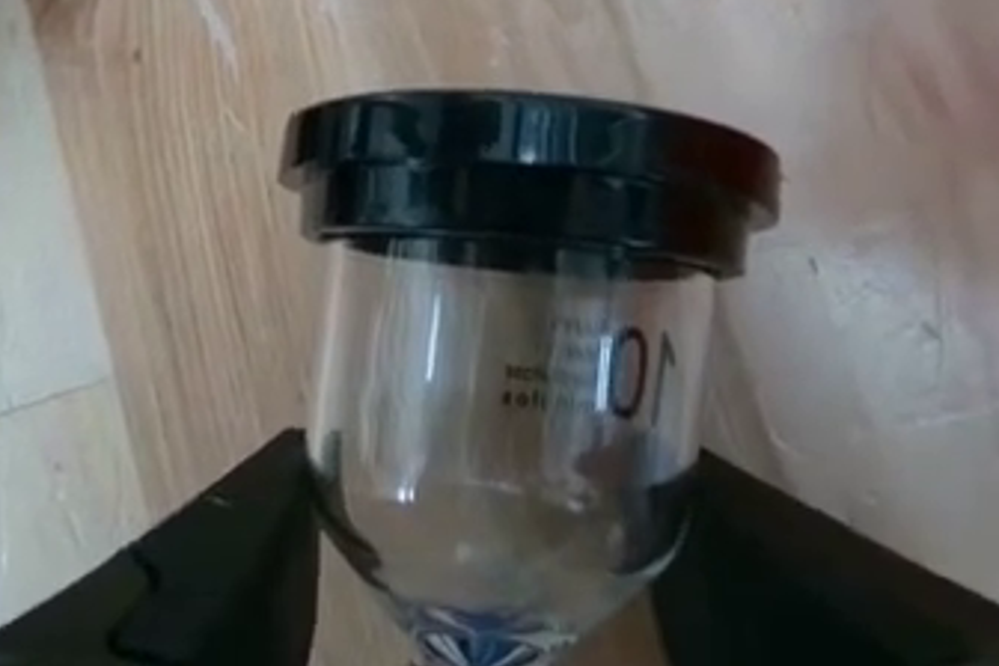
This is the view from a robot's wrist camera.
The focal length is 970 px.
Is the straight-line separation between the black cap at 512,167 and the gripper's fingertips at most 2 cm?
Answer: no
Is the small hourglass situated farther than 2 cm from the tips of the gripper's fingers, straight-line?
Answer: yes
